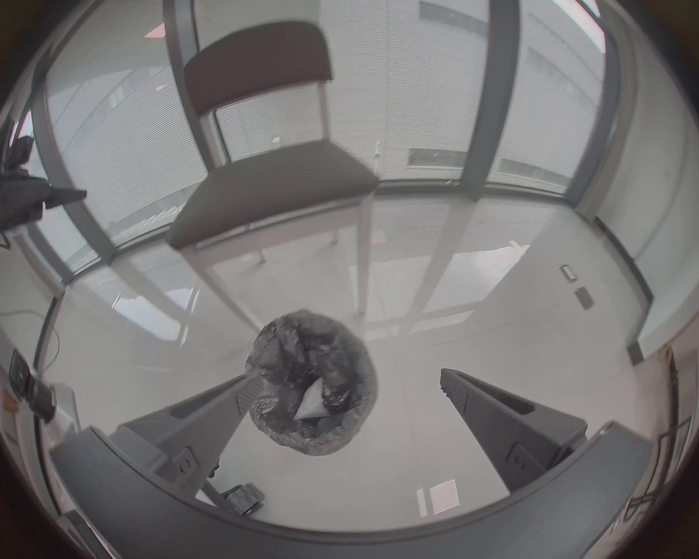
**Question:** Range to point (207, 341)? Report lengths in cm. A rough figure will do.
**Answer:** about 58 cm

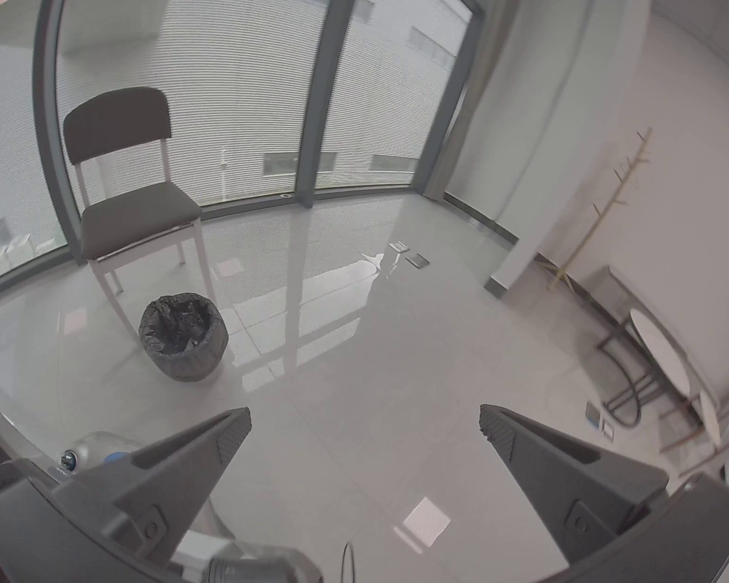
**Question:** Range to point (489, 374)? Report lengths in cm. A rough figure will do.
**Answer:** about 102 cm

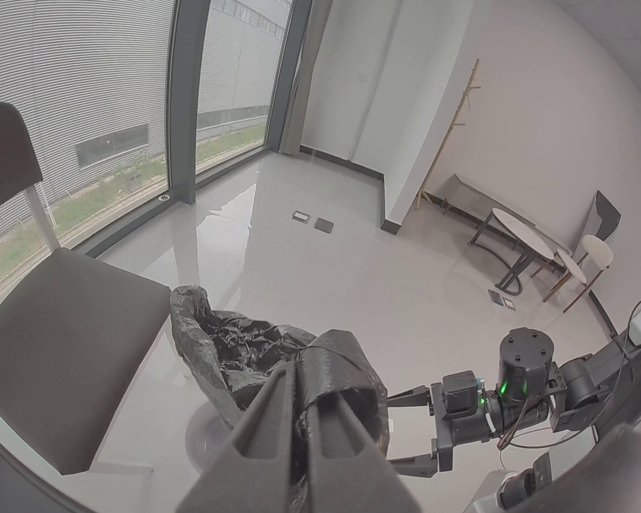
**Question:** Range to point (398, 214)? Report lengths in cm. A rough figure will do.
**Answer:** about 171 cm

